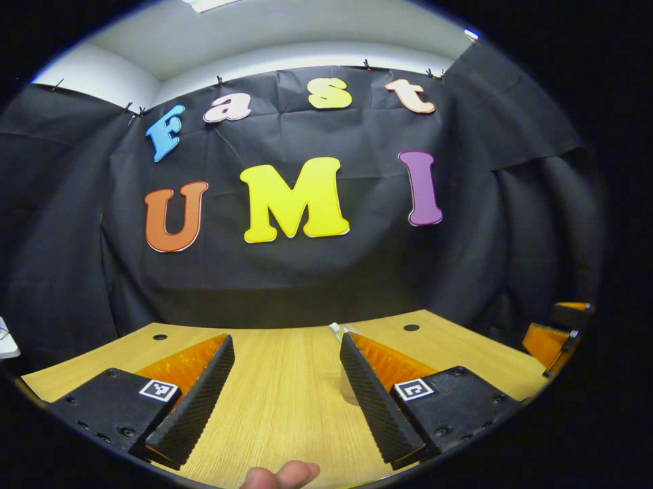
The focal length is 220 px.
How far is the point at x=199, y=390 from the point at x=314, y=121? Report lengths in mm. A rough figure will do. -> approximately 635 mm
How far do you reckon the point at x=266, y=201 is from the point at x=341, y=132? Report lengths in mm. A rough figure will do. -> approximately 299 mm
camera to the point at x=266, y=201 distance pls
Report lengths in mm. A rough figure will do. -> approximately 485 mm
Distance from the point at x=414, y=231 to the point at x=375, y=161? Report lengths in mm. A rough figure will do. -> approximately 233 mm
Estimate the distance from the camera to the point at x=199, y=390. Report lengths in mm. A rough figure will do. -> approximately 63 mm
Please report the distance between the lens and the point at x=314, y=121. Report lengths in mm. A rough figure will do. -> approximately 504 mm
How far away from the viewer does the point at x=375, y=161 sit? Report lengths in mm. A rough figure will do. -> approximately 531 mm
